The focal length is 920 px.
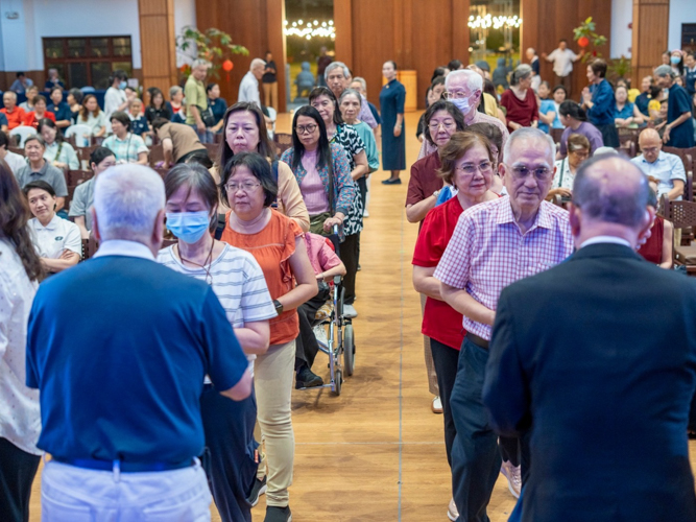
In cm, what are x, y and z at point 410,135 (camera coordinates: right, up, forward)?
(137, 276, 2017)

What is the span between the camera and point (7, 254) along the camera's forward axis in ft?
9.33

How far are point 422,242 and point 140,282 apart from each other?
5.73 ft

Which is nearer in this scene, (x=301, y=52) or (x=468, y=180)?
(x=468, y=180)

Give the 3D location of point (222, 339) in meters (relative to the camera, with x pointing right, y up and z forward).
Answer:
(-0.31, -0.20, 2.31)

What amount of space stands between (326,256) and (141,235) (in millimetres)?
3159

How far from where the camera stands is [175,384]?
2204 millimetres

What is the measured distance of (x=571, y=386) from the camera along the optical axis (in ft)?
6.86

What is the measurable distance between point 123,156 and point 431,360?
21.0 ft

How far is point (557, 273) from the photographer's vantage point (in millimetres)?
2135

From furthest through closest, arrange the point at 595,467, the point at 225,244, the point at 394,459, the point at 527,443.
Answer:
the point at 394,459 → the point at 225,244 → the point at 527,443 → the point at 595,467

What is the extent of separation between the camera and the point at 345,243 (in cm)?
704

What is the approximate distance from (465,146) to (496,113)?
470 centimetres

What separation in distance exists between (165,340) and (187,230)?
109 centimetres

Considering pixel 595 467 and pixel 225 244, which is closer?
pixel 595 467

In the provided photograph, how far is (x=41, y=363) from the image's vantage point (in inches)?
89.5

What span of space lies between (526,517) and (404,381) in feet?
12.8

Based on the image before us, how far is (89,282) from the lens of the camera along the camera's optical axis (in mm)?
2193

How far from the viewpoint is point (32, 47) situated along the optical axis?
22.4m

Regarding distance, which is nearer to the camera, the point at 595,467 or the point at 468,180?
the point at 595,467

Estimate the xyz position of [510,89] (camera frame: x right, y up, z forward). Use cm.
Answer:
(210, 222, 1188)

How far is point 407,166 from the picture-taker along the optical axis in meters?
16.6

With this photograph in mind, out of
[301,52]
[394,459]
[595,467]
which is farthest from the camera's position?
[301,52]
